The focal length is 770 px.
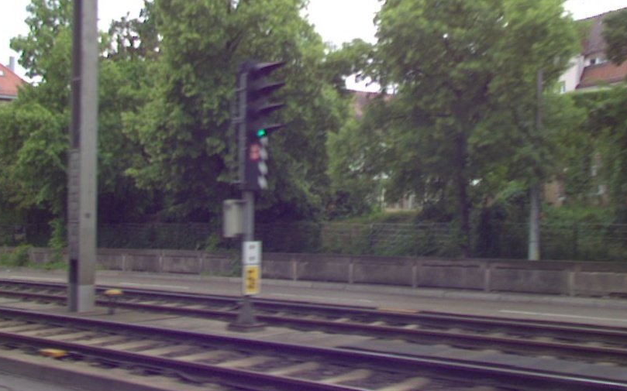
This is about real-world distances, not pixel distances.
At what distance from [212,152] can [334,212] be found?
30.2ft

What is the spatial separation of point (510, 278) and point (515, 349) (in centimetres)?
1053

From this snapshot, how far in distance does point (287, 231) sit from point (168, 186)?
796 cm

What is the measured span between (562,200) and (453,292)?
11.3 meters

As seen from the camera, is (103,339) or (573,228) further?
(573,228)

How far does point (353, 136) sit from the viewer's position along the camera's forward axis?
2312cm

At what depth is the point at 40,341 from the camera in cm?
1014

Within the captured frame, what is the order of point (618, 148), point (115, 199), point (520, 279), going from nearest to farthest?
point (520, 279)
point (618, 148)
point (115, 199)

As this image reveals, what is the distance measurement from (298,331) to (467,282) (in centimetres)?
979

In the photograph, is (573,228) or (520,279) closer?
(520,279)

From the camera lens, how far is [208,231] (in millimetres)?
33967

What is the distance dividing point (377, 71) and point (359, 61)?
2.25 feet

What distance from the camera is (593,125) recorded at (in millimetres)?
21225

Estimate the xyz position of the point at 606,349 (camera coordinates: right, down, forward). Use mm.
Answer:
(3565, 1830, 9573)

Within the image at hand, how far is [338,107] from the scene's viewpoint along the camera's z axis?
26856 millimetres

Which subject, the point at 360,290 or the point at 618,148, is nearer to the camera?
the point at 360,290

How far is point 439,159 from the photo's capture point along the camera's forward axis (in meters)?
20.9

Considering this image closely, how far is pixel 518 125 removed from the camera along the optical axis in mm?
20272

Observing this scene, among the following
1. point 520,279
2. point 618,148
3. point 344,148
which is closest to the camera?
point 520,279

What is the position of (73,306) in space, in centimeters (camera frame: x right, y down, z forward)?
(-461, 207, 1458)

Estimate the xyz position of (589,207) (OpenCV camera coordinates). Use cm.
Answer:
(1012, 45, 2900)

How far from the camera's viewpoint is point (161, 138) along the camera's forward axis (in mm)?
26392

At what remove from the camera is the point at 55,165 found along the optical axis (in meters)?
31.9
